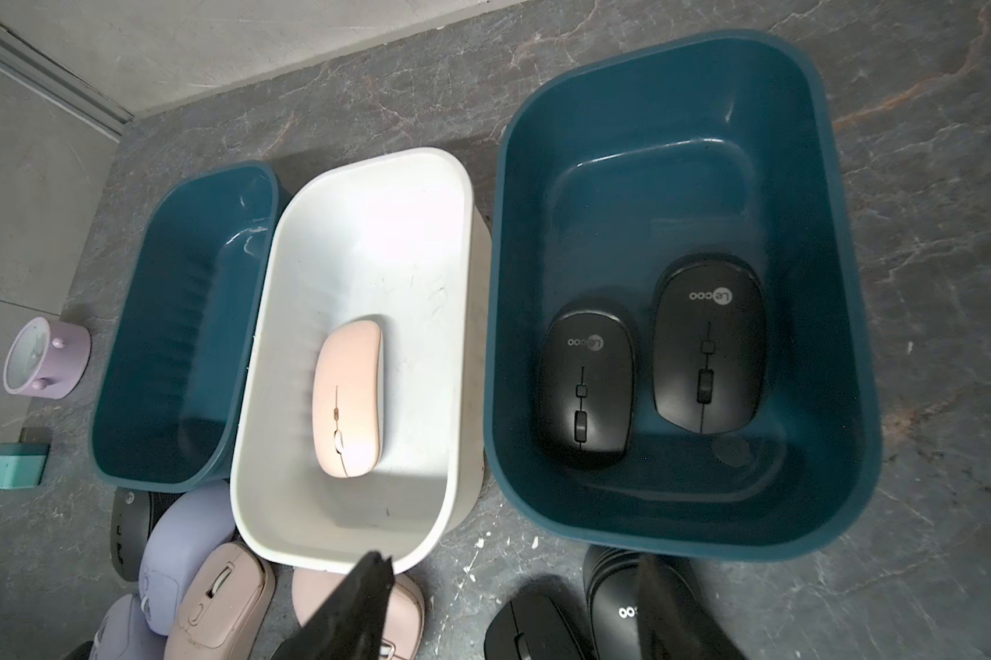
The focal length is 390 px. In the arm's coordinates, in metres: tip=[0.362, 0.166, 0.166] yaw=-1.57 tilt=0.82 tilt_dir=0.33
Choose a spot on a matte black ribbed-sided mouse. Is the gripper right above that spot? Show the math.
Matte black ribbed-sided mouse: at (584, 410)
Spot straight below the gripper: (581, 529)
Error right in the image ≈ -0.002 m
Error up in the image ≈ 0.054 m
Image right, in the arm's axes = (cos(yaw), sin(yaw)) = (cos(-1.57), sin(-1.57)) = (0.001, -1.000)
Image up, in the arm's axes = (-sin(yaw), cos(yaw)) = (1.000, 0.001)
Move = error right × image right + error up × image up = -0.002 × (0.001, -1.000) + 0.054 × (1.000, 0.001) = (0.054, 0.002) m
Goal = tip + move = (0.362, 0.166) + (0.054, 0.002) = (0.416, 0.168) m
Distance to move = √(0.054² + 0.002²) = 0.054 m
Lined up (within 0.02 m)? 0.054 ≥ 0.02, so no
